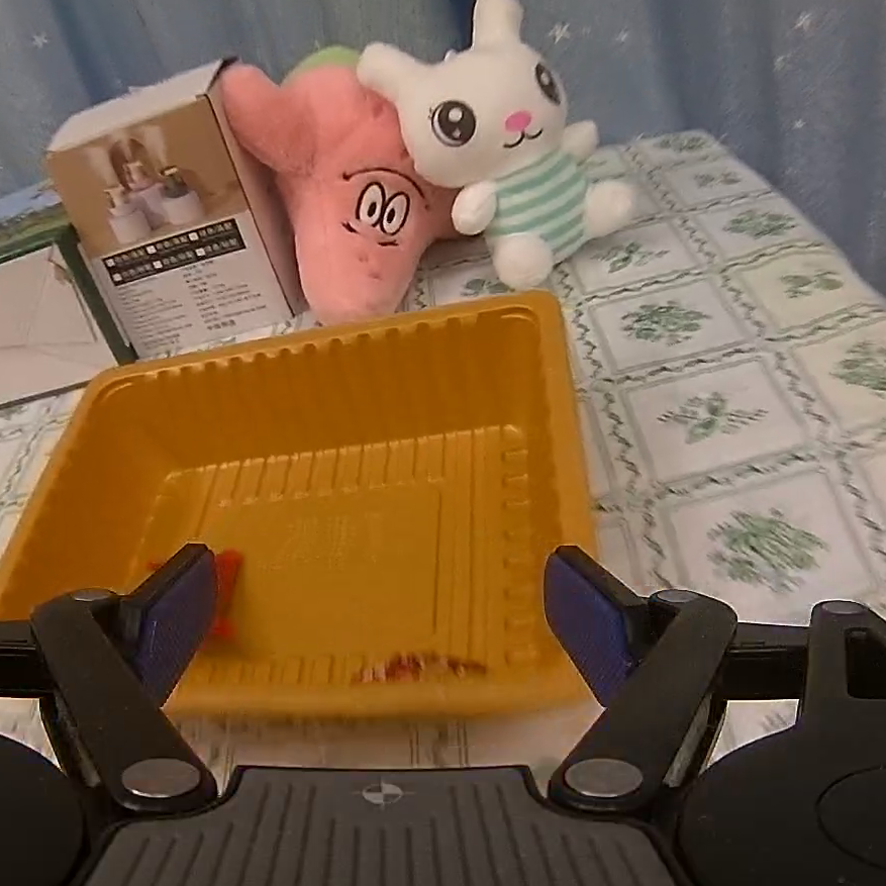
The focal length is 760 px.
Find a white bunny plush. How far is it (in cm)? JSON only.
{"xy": [481, 116], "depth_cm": 44.3}
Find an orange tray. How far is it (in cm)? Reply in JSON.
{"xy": [391, 472], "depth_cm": 39.1}
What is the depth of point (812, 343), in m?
0.369
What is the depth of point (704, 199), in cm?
52.5
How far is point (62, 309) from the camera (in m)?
0.522
